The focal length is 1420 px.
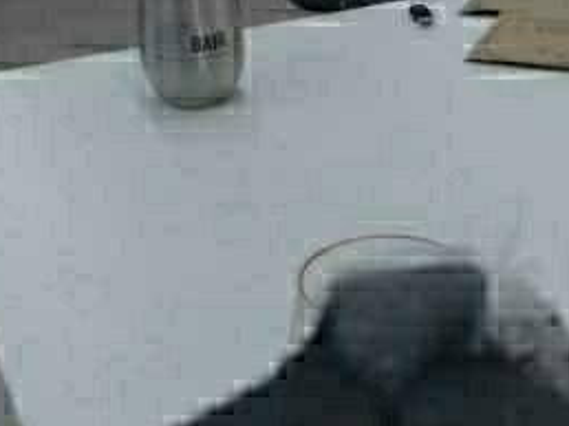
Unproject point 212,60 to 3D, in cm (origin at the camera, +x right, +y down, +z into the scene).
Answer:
(-5.4, -11.6, 110.4)

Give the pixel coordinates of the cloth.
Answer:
(537, 343)

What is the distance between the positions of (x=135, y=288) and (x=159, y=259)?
0.04 meters

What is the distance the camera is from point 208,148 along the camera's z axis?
1060 millimetres

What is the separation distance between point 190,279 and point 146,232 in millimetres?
72

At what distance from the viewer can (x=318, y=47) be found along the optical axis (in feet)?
4.02

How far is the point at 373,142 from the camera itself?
1049mm

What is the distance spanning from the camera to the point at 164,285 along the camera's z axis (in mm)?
893

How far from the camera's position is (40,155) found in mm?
1071

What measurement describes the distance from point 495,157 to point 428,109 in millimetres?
98

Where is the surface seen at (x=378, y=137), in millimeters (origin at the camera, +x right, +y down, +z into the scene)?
(69, -55, 1057)

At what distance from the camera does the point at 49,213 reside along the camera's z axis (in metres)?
0.99

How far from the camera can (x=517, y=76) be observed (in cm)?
113.9

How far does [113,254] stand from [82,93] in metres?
0.27

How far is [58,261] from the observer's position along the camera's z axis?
927 millimetres
